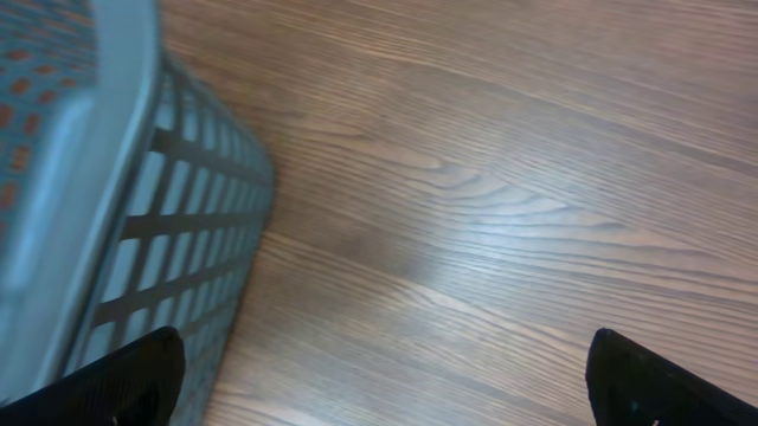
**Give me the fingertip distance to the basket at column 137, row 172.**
approximately 4.4 inches

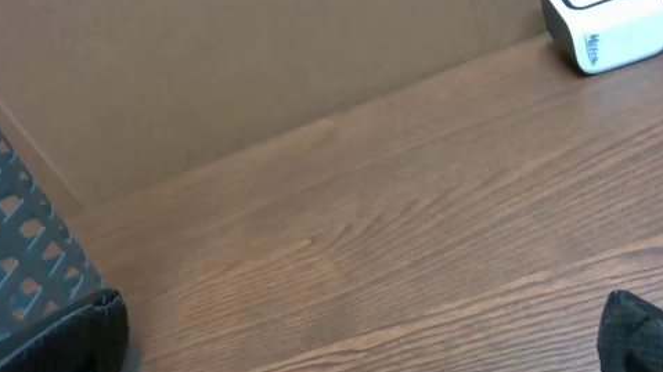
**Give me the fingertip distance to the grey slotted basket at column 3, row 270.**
approximately 10.3 inches

